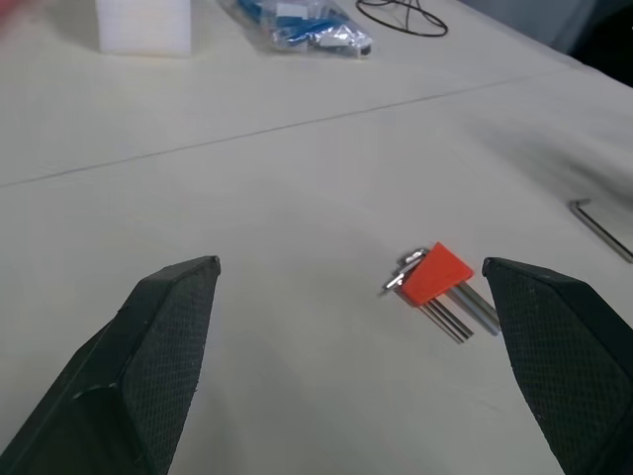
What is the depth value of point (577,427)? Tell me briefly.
I'd estimate 0.067 metres.
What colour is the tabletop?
Off-white or light grey
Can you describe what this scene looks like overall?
Two dark gripper fingers reach over a pale tabletop, with a red holder of metal hex keys lying between them, nearer the right one. A single loose hex key lies off to the right. Further back are a white block-like object, a clear plastic bag with something blue in it, and a thin black cable.
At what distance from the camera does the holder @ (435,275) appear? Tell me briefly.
It's about 0.235 metres away.
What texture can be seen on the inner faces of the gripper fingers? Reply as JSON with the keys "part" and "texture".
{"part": "inner faces of the gripper fingers", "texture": "fine grid-like or mesh texture"}
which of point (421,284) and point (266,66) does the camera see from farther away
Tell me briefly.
That's point (266,66).
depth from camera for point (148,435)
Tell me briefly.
Around 0.062 metres.
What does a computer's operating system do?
It manages the computer's hardware and lets other programs run on it.
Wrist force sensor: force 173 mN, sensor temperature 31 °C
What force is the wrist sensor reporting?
The wrist sensor is reporting a force of 173 mN.
